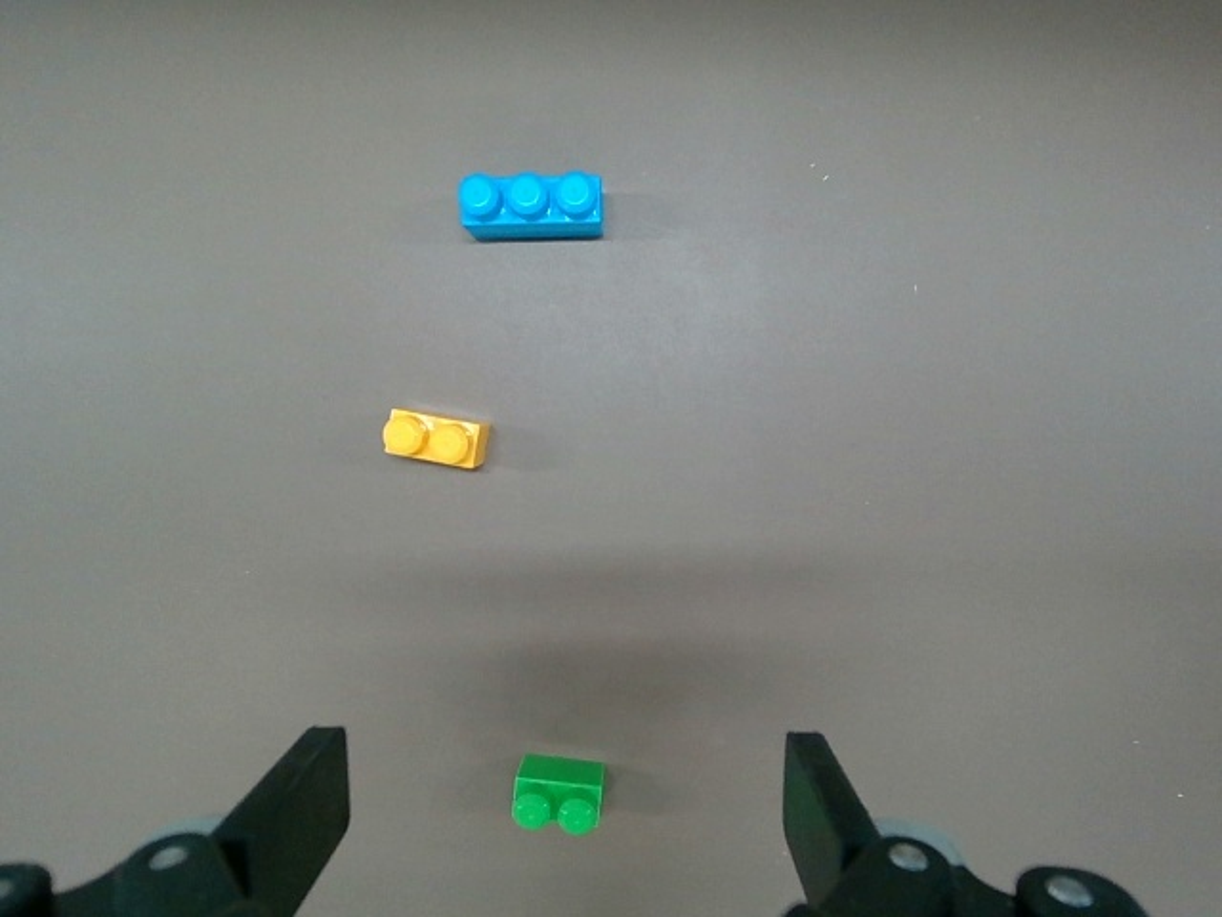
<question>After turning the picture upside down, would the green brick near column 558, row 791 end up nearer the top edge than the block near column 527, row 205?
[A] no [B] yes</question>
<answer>[B] yes</answer>
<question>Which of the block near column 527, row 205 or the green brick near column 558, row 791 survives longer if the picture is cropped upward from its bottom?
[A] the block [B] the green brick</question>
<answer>[A] the block</answer>
